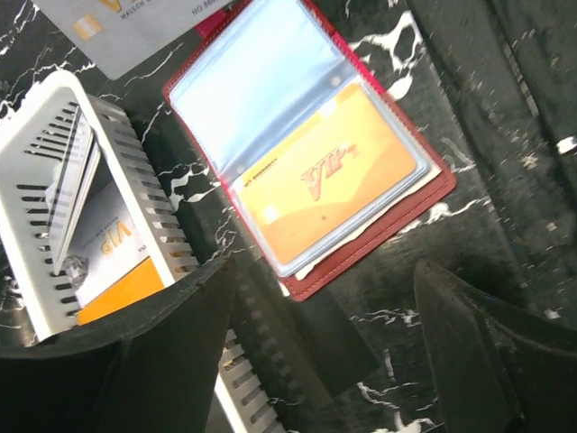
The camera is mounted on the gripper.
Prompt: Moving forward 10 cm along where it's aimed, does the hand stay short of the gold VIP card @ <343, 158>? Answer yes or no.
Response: No

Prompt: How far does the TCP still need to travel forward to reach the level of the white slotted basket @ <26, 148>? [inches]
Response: Still 4.6 in.

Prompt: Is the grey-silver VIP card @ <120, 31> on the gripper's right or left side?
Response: My answer: left.

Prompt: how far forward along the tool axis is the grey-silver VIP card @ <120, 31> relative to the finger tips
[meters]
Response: 0.114 m along the approach axis.

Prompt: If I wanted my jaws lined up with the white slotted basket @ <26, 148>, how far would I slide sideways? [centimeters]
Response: Around 19.8 cm left.

